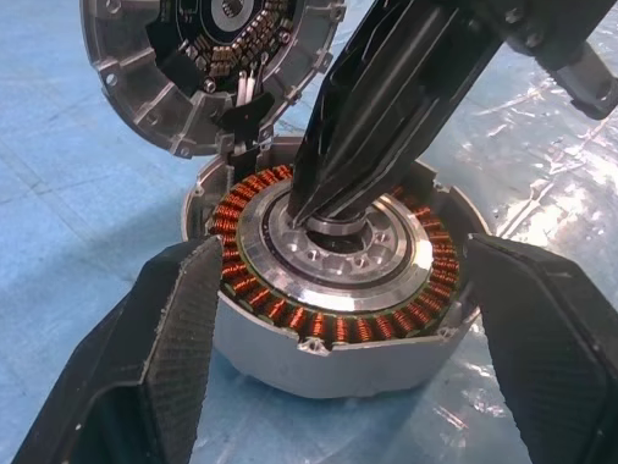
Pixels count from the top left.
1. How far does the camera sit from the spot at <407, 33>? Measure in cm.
It's 11.1 cm away.
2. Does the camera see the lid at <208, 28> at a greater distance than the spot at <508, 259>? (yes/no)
Yes.
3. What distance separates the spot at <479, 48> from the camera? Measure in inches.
About 4.5 in from the camera.
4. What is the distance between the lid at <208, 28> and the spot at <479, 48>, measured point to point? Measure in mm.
71 mm or so.
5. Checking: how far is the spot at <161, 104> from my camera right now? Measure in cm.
Around 12.6 cm.
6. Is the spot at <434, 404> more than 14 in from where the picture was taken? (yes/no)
No.
